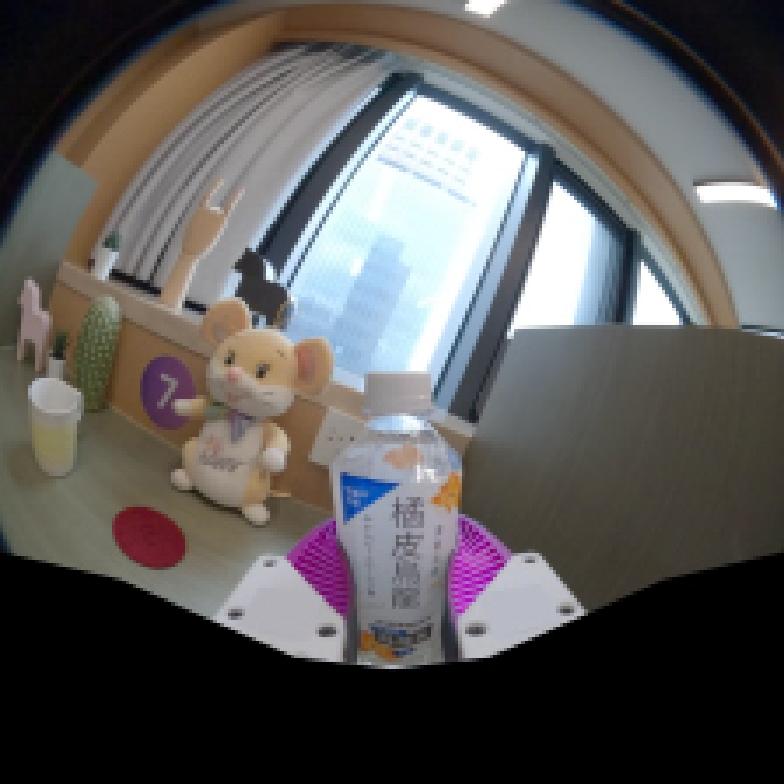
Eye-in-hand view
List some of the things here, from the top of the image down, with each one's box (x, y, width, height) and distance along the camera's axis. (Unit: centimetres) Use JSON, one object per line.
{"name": "wooden hand model", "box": [161, 178, 84, 134], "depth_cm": 44.2}
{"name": "black horse figurine", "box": [234, 248, 60, 84], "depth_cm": 45.6}
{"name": "plush mouse toy", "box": [172, 298, 160, 227], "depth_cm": 32.6}
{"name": "purple round sticker", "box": [140, 357, 56, 73], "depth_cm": 38.4}
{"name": "white wall socket", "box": [308, 410, 56, 56], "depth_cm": 44.4}

